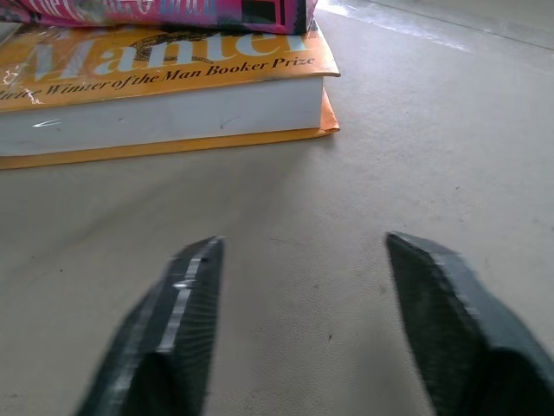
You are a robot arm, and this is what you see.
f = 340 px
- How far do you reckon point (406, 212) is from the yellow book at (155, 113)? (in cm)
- About 11.4 centimeters.
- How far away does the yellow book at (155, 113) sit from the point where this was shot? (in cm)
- It's 15.0 centimeters away.
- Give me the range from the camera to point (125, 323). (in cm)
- Depth: 6.6 centimeters.
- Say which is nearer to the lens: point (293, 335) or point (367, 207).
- Point (293, 335) is closer.
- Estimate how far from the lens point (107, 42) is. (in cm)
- The depth is 18.0 centimeters.
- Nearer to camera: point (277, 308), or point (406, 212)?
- That's point (277, 308).
